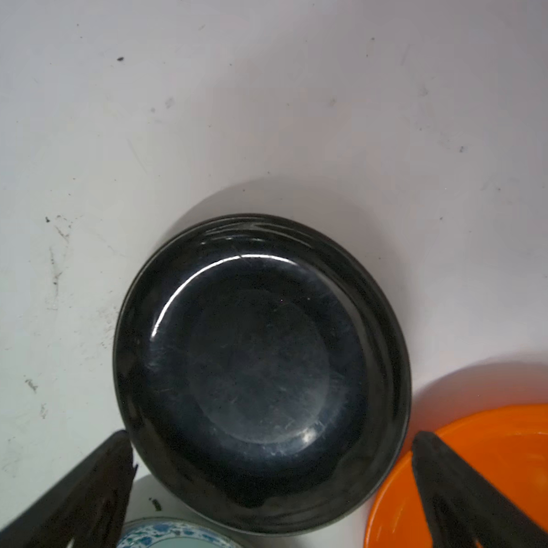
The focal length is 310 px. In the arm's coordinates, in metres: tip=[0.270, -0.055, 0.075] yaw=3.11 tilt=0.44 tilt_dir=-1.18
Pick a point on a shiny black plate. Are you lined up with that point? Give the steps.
Shiny black plate: pixel (252, 360)
Spot straight below the gripper: (293, 367)
Offset right in the image ≈ -0.022 m
Offset up in the image ≈ 0.001 m
Image right, in the arm's axes = (cos(yaw), sin(yaw)) = (cos(3.11), sin(3.11)) = (-1.000, 0.032)
Image up, in the arm's axes = (-sin(yaw), cos(yaw)) = (-0.032, -1.000)
Move = offset right · image right + offset up · image up = -0.022 · (-1.000, 0.032) + 0.001 · (-0.032, -1.000) = (0.022, -0.002) m
New position = tip + move = (0.270, -0.055) + (0.022, -0.002) = (0.292, -0.057) m
Distance to move = √(0.022² + (-0.002)²) = 0.022 m
Lined up (within 0.02 m)? 0.022 ≥ 0.02, so no
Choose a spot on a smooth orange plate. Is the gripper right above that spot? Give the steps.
Smooth orange plate: pixel (537, 475)
Spot straight below the gripper: (293, 367)
Offset right in the image ≈ 0.110 m
Offset up in the image ≈ -0.036 m
Image right, in the arm's axes = (cos(yaw), sin(yaw)) = (cos(3.11), sin(3.11)) = (-1.000, 0.032)
Image up, in the arm's axes = (-sin(yaw), cos(yaw)) = (-0.032, -1.000)
Move = offset right · image right + offset up · image up = 0.110 · (-1.000, 0.032) + (-0.036) · (-0.032, -1.000) = (-0.109, 0.040) m
New position = tip + move = (0.270, -0.055) + (-0.109, 0.040) = (0.161, -0.015) m
Distance to move = √((-0.109)² + 0.040²) = 0.116 m
Lined up (within 0.02 m)? 0.116 ≥ 0.02, so no
